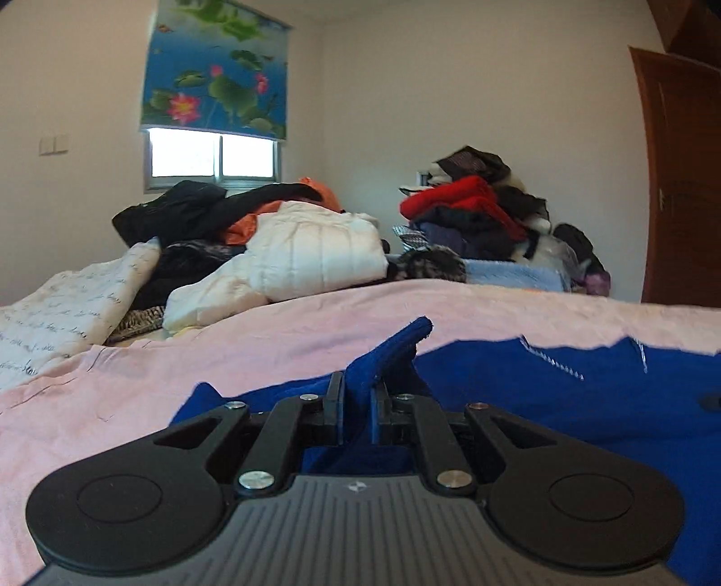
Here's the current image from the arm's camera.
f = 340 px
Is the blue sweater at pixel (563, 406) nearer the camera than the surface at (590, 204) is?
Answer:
Yes
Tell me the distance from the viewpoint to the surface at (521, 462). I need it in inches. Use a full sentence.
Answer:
The depth of the surface at (521, 462) is 2.4in.
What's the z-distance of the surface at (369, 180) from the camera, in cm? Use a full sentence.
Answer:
The camera is separated from the surface at (369, 180) by 259.3cm.
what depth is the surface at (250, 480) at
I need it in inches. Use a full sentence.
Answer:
The camera is separated from the surface at (250, 480) by 2.3in.
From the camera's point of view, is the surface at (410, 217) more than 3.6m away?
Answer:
No
